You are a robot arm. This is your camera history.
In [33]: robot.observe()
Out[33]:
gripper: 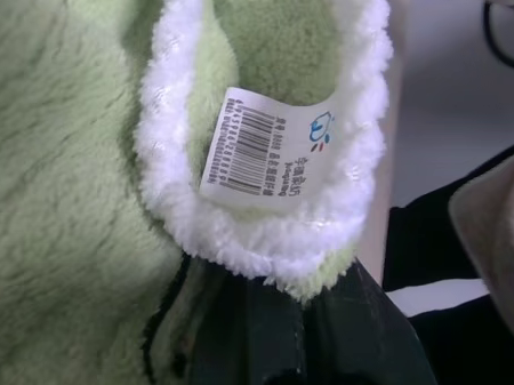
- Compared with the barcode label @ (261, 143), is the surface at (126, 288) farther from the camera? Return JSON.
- {"answer": false}
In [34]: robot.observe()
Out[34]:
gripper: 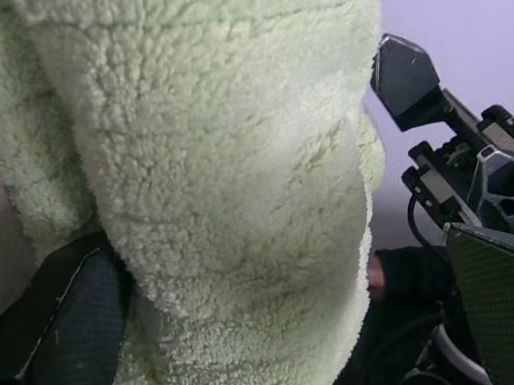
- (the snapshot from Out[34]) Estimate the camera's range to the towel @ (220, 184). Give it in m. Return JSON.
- {"answer_m": 0.071}
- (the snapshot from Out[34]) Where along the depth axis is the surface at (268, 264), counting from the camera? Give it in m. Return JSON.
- {"answer_m": 0.080}
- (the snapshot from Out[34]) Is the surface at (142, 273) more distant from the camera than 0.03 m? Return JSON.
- {"answer": true}
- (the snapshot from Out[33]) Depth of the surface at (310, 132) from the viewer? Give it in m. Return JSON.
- {"answer_m": 0.086}
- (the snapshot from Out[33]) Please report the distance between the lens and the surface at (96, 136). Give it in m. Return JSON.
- {"answer_m": 0.068}
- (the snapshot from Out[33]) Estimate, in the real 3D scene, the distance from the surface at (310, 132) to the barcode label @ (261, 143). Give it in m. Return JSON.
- {"answer_m": 0.010}
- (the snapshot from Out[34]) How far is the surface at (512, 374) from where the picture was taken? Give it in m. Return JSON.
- {"answer_m": 0.078}
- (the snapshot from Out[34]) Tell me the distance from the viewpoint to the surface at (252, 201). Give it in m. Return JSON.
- {"answer_m": 0.075}
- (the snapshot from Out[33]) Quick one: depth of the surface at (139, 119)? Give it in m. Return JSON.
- {"answer_m": 0.075}
